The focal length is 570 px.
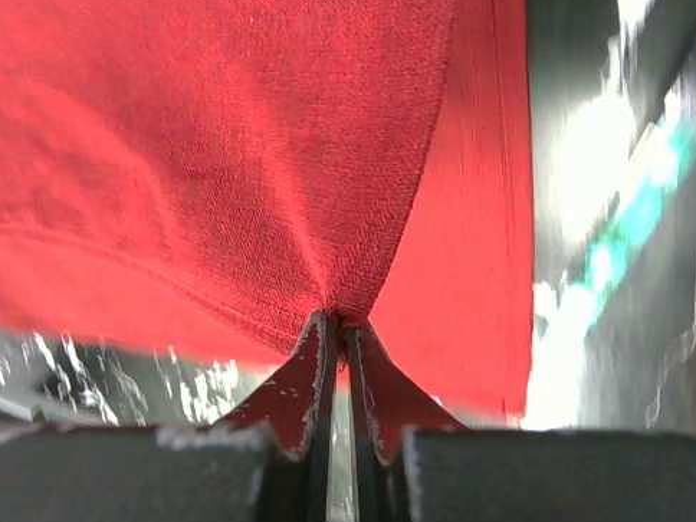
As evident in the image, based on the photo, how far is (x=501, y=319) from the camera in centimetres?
24.8

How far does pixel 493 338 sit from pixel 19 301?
0.357 meters

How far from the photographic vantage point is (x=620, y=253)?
0.682 ft

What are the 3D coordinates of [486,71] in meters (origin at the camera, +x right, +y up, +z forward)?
(0.047, 0.064, 0.189)

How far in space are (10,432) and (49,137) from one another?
286 millimetres

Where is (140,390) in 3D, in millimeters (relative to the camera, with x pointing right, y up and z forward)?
(-156, -97, 424)

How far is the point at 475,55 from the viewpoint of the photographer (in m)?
0.188

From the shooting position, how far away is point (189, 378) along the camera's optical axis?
1.264 feet

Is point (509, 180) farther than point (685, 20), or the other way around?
point (509, 180)

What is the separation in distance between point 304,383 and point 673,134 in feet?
0.495

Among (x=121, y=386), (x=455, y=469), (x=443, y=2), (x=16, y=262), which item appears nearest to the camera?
(x=455, y=469)

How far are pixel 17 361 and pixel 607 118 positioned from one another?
49.7 centimetres

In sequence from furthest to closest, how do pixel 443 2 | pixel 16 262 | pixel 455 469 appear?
1. pixel 16 262
2. pixel 443 2
3. pixel 455 469

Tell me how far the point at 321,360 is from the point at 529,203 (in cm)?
13.3

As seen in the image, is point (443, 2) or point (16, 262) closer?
point (443, 2)

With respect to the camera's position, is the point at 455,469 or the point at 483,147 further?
the point at 483,147

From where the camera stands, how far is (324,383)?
0.098 meters

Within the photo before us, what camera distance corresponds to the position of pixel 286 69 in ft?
0.676

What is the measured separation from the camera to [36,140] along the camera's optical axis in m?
0.284

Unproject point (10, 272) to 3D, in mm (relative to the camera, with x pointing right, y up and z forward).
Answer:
(-247, -8, 410)

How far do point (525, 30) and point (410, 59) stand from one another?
0.037 m

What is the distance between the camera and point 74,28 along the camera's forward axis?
242 millimetres

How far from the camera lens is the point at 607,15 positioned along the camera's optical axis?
165 mm
